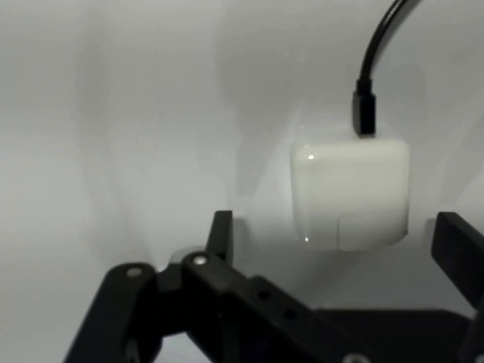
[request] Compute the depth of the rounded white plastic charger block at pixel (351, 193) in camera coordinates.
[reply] Around 5.8 inches.
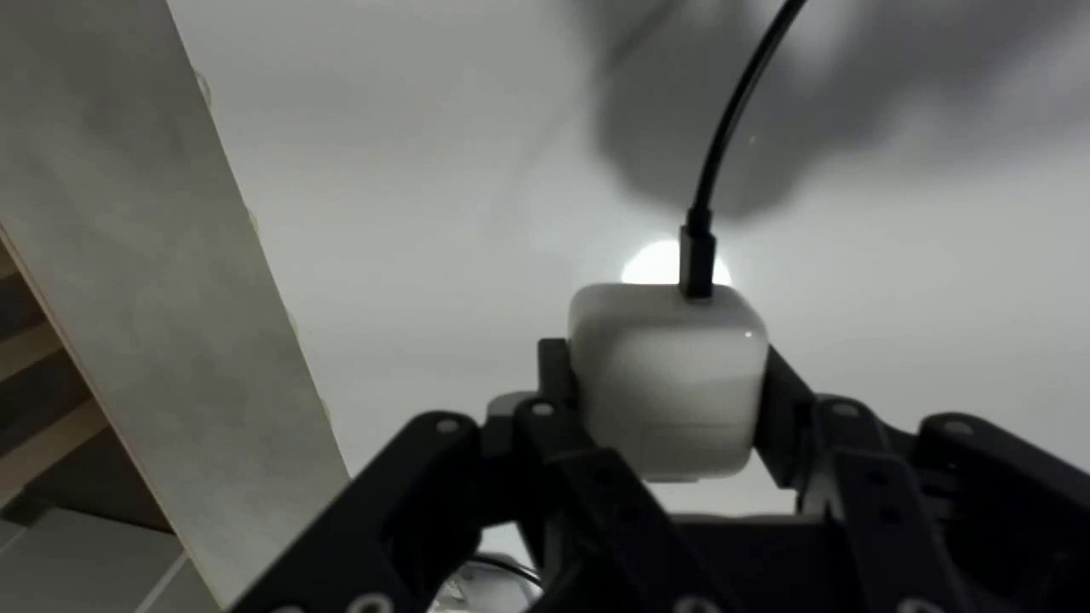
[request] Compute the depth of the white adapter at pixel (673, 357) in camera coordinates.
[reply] Around 5.5 inches.
